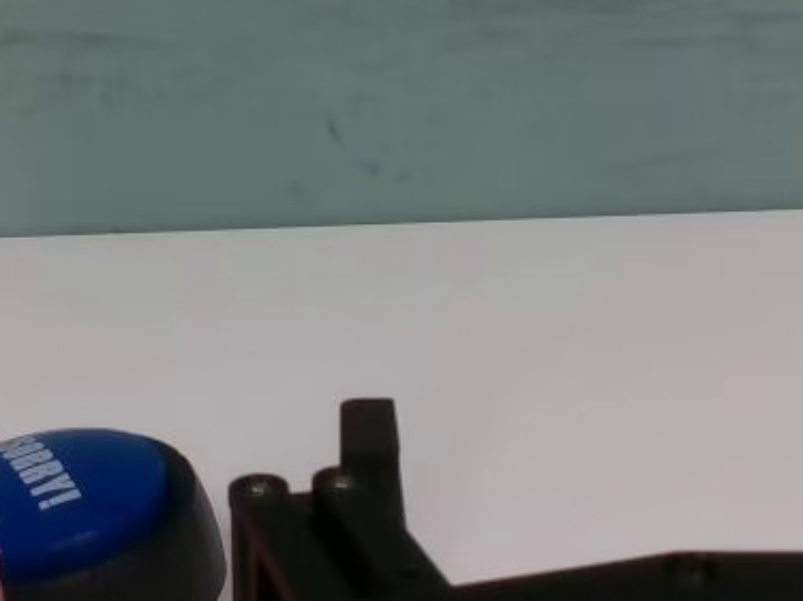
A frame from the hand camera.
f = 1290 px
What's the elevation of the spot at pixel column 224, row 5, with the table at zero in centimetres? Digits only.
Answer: 11.0
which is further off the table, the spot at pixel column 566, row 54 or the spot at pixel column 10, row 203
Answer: spot at pixel column 566, row 54
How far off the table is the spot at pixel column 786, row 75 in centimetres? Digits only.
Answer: 6.3
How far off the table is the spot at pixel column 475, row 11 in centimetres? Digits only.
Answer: 10.0
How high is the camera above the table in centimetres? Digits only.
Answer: 20.7
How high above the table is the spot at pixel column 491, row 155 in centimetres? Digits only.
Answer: 3.2
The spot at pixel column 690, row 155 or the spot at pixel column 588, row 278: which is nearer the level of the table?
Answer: spot at pixel column 588, row 278
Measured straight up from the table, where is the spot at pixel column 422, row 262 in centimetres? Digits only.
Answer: 0.0
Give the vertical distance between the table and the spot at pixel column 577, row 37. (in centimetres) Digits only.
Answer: 8.5
